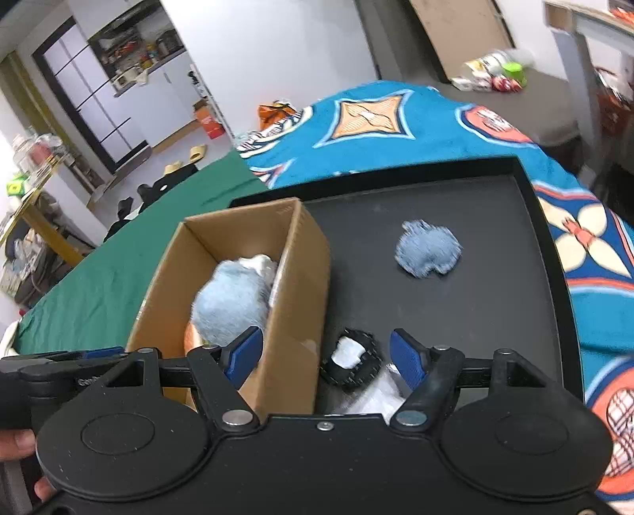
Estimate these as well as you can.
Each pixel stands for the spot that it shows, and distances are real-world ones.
What distance separates the spot at (376, 475) from the spot at (100, 198)? Use a full sentence.
Taking depth into account, the spot at (376, 475) and the spot at (100, 198) are 3401 mm apart.
Does the spot at (384, 20) or the spot at (102, 315) sit farther from the camera? Use a full sentence.
Depth comparison of the spot at (384, 20) and the spot at (102, 315): the farther is the spot at (384, 20).
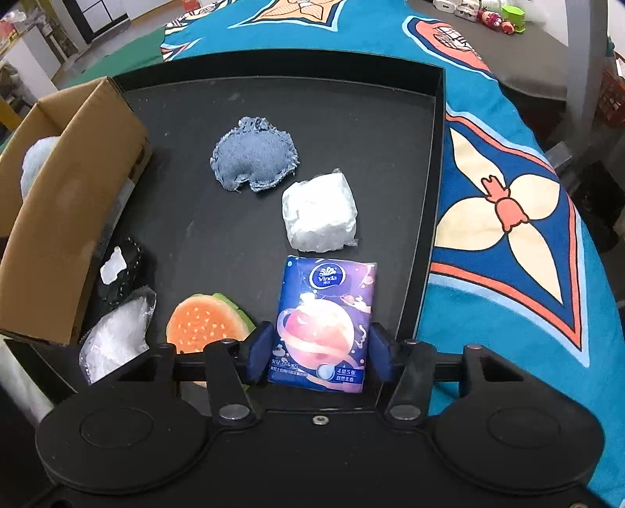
What distance separates the spot at (305, 403) from the spot at (451, 25)? Use a full sentence.
Taking depth into account, the spot at (305, 403) and the spot at (451, 25) are 576 mm apart.
Does the spot at (378, 123) or the spot at (451, 25) sit farther from the camera? Use a full sentence.
Depth comparison of the spot at (378, 123) and the spot at (451, 25): the farther is the spot at (451, 25).
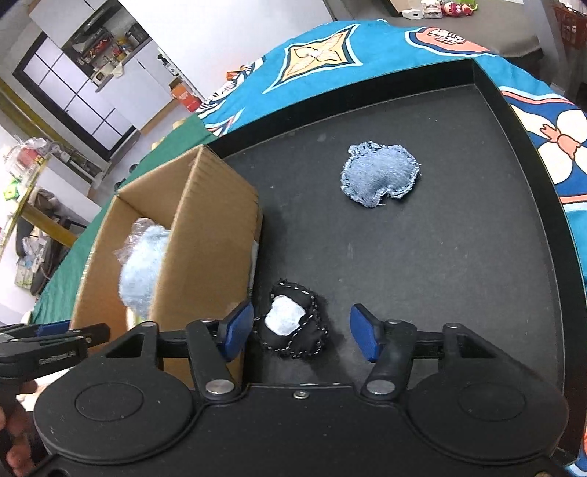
What distance separates the spot at (301, 258) from the spot at (443, 258)? Use a full sentence.
Taking depth into account, the spot at (301, 258) and the spot at (443, 258) are 114 mm apart.
Does the spot at (301, 258) or the spot at (338, 25) sit farther from the camera? Use a full sentence.
Depth comparison of the spot at (301, 258) and the spot at (338, 25): the farther is the spot at (338, 25).
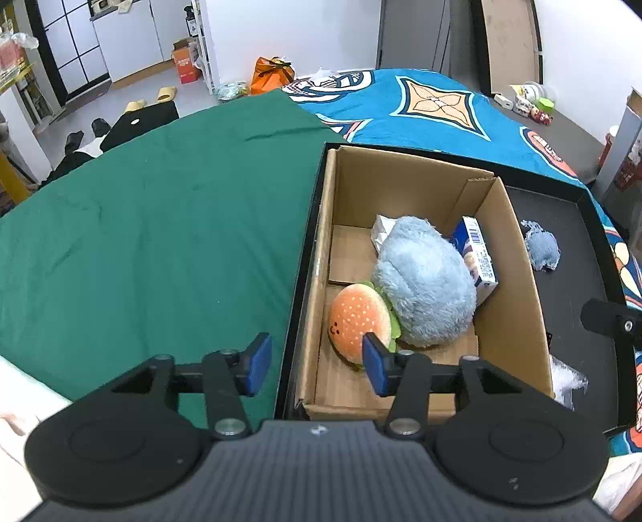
What distance separates the spot at (473, 188) from the spot at (356, 112)? Use a full sentence.
Taking depth into account, the spot at (473, 188) and the spot at (356, 112) are 305 mm apart.
Does the spot at (340, 54) or the spot at (459, 178) sit farther from the camera? Use a full sentence.
Depth comparison of the spot at (340, 54) and the spot at (459, 178): the farther is the spot at (340, 54).
